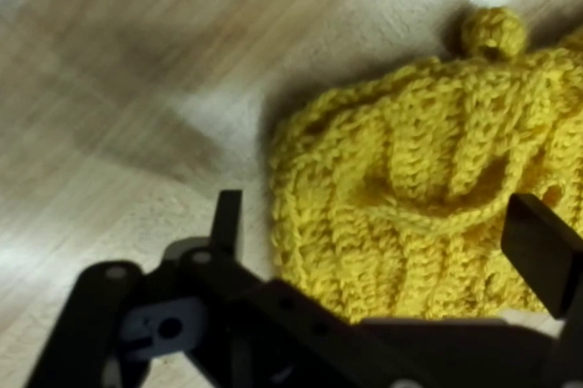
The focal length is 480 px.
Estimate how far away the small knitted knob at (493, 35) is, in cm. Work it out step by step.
Real size ≈ 1.8 cm
Edge pixels: (493, 7), (493, 60)
Size in the image = 60 − 7 = 53 px
Distance = focal length × real size / size in the image = 480 × 1.8 / 53 = 16.3 cm
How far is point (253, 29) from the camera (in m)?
0.148
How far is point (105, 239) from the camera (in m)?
0.164
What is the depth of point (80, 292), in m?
0.101
